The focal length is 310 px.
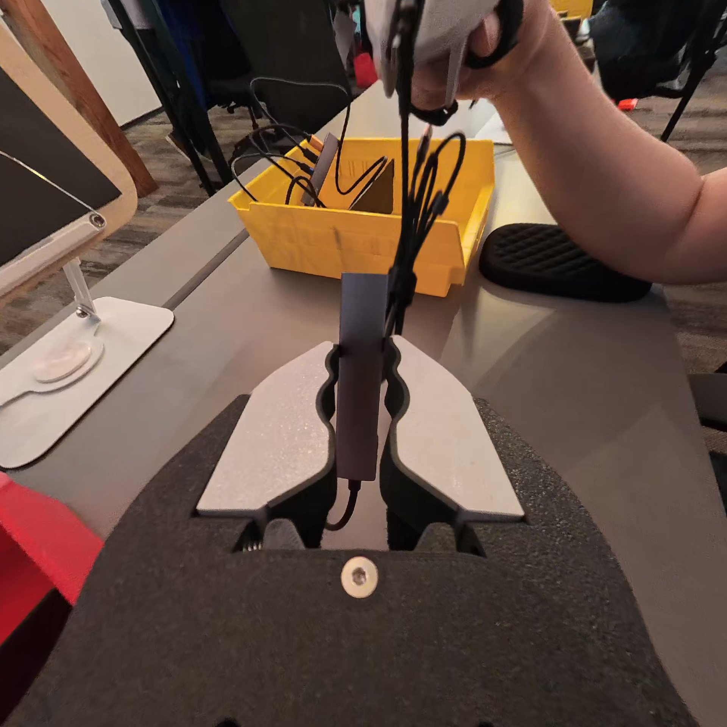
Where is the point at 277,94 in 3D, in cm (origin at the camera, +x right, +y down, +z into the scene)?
(-31.6, -99.3, 112.4)

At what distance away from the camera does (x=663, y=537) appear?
0.207 m

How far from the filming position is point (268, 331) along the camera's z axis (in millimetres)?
373

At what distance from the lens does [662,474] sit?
23.0cm

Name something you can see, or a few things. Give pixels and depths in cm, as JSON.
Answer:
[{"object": "hub", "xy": [360, 377], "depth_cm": 14.5}]

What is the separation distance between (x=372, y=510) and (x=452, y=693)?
0.211 metres

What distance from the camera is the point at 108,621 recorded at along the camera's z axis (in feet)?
0.155

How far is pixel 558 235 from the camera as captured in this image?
39.1cm

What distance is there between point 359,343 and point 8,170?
345 millimetres

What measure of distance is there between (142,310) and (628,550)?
56.3cm

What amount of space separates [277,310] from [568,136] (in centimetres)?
33.4

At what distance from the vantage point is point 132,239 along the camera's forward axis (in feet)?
6.894

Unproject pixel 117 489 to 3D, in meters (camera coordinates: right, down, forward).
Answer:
(-0.218, 0.111, 0.271)

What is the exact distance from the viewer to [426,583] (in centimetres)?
4.9

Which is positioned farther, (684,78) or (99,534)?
(684,78)

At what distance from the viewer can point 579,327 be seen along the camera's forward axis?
32.4 cm

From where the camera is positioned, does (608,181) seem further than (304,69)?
No

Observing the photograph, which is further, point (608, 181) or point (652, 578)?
point (608, 181)
